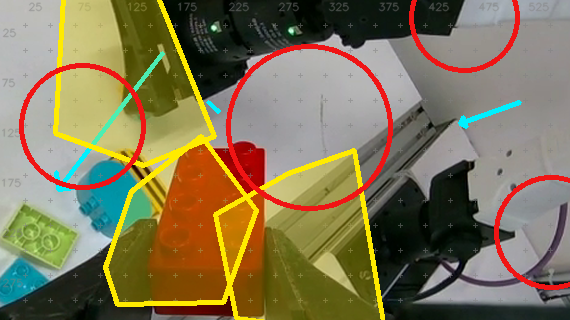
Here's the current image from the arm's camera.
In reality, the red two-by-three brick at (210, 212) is 31 mm wide.
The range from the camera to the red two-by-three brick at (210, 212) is 144 mm.
